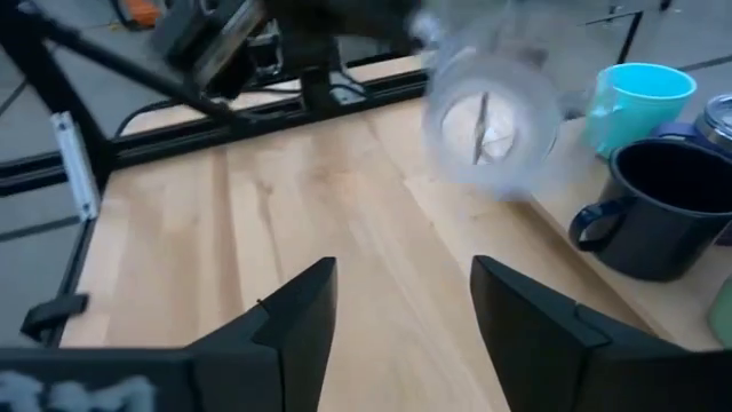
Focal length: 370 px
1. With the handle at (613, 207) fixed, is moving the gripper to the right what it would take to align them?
yep
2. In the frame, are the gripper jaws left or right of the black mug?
left
